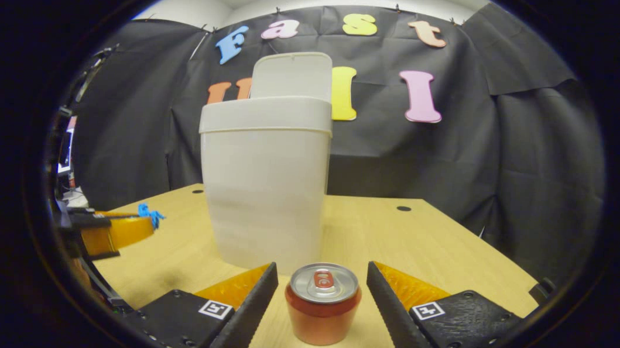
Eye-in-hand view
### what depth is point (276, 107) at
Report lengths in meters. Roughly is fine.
0.21 m

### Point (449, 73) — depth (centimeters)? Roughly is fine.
55 cm

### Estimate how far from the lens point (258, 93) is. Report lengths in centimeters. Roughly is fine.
40 cm

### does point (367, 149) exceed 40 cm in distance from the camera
yes

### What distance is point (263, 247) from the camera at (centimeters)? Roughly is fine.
25 cm

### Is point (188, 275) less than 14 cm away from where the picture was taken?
no

